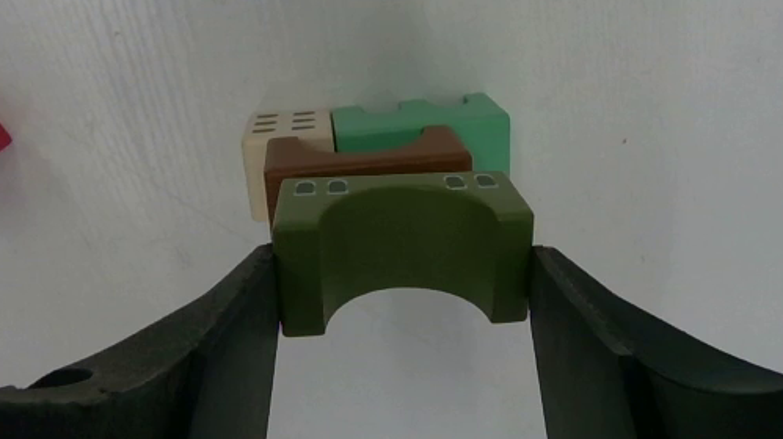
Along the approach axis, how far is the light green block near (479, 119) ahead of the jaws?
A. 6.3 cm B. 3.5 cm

A. 6.3 cm

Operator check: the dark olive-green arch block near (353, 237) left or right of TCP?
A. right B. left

B. left

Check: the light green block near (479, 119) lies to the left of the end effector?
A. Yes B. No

B. No

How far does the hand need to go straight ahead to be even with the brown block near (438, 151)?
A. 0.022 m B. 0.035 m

B. 0.035 m

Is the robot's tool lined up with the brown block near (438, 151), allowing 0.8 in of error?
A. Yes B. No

A. Yes

